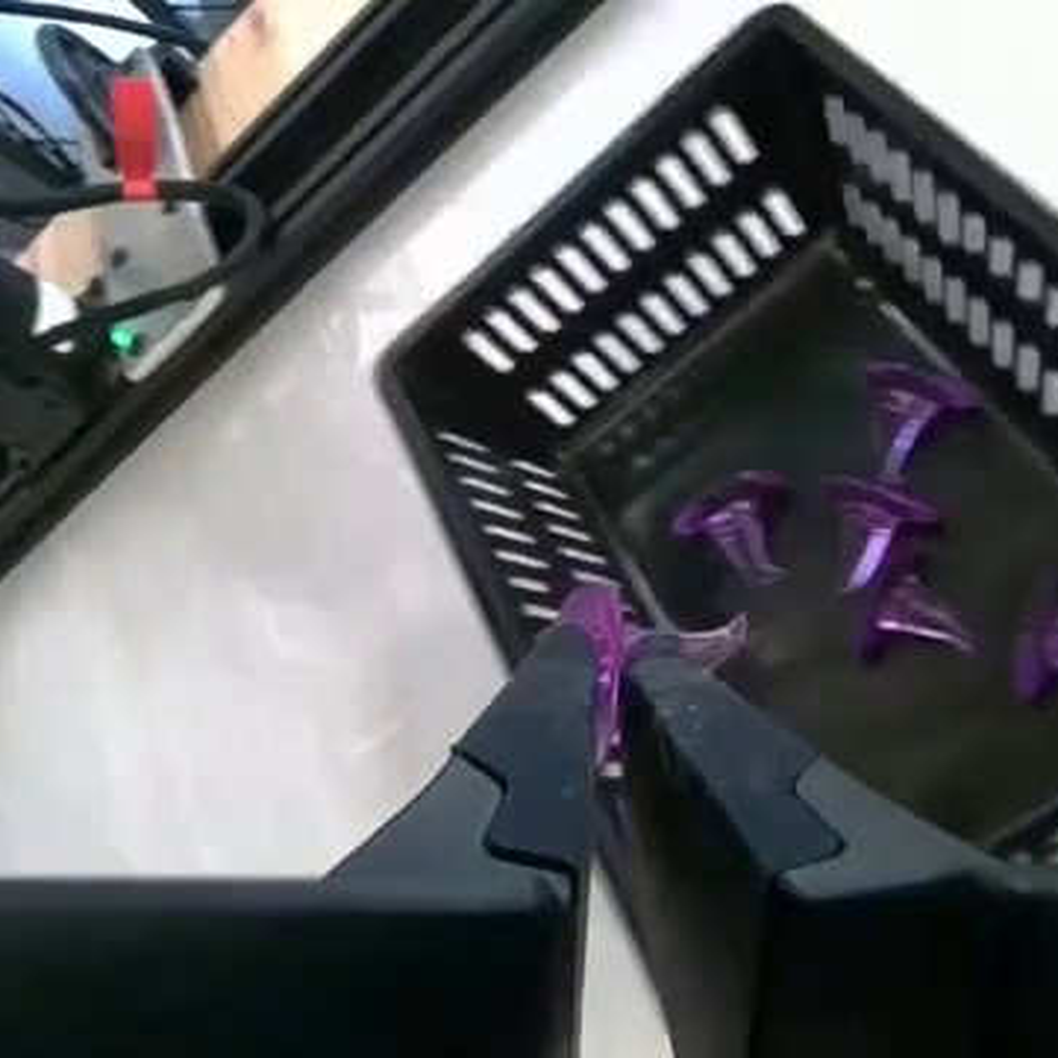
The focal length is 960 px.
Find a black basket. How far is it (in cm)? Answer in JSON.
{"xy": [789, 239], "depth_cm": 21.7}
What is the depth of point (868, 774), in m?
0.177
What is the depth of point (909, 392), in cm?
19.6
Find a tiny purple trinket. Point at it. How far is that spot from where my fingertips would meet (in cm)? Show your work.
Where the fingertips would meet: pixel (621, 689), depth ≈ 10.9 cm
Tiny purple trinket: pixel (886, 515), depth ≈ 19.1 cm
Forward = object depth − fingertip depth = 19.1 − 10.9 = 8.2 cm
Right of the fingertips ≈ 6.1 cm
Down from the fingertips ≈ -2.1 cm
Total distance = √(forward² + right² + down²) = √(8.2² + 6.1² + (-2.1)²) = 10.4 cm
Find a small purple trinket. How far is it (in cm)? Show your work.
Location: (736, 515)
Edge pixels: (723, 555), (774, 476)
Size in pixels = √((774 − 723)² + (555 − 476)²) = 94 px
True size ≈ 2.0 cm
Depth = focal length × true size ÷ size in pixels = 960 × 2.0 ÷ 94 = 20.4 cm
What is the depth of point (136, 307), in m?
0.323
